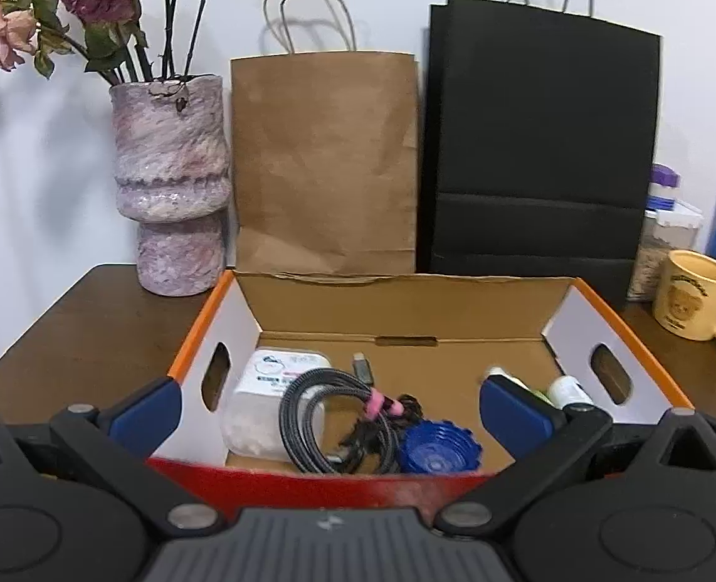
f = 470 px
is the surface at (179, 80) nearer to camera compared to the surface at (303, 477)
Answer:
No.
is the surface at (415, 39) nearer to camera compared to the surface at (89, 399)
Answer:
No.
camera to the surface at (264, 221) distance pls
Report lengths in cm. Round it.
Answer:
53 centimetres.
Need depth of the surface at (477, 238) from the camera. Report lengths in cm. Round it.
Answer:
48 centimetres.
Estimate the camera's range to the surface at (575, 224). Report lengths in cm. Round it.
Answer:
47 centimetres.
